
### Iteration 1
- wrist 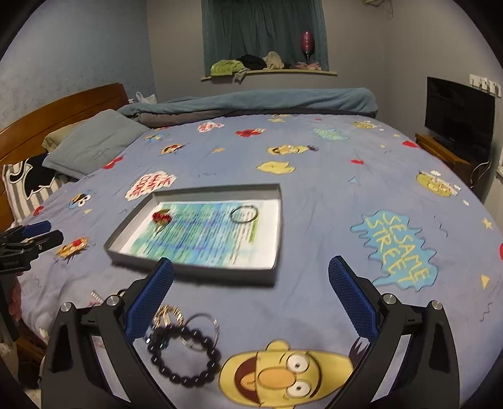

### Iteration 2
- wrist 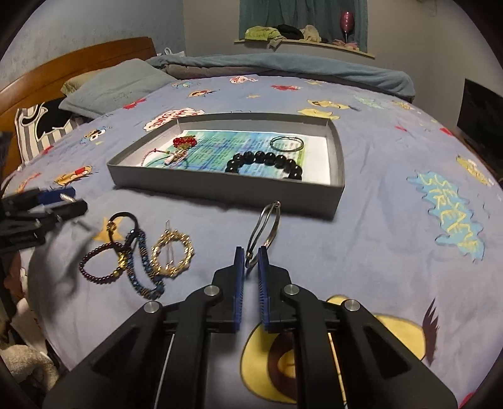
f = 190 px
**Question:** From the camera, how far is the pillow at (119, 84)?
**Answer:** about 0.707 m

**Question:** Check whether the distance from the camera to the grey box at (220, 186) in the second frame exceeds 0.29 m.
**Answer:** no

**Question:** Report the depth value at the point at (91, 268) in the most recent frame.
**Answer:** about 0.145 m

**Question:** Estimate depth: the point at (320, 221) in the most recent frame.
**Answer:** about 0.157 m

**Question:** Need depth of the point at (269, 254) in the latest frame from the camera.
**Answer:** about 0.139 m

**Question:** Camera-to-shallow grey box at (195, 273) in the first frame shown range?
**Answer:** about 0.228 m

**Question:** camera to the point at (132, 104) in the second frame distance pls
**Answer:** about 0.632 m

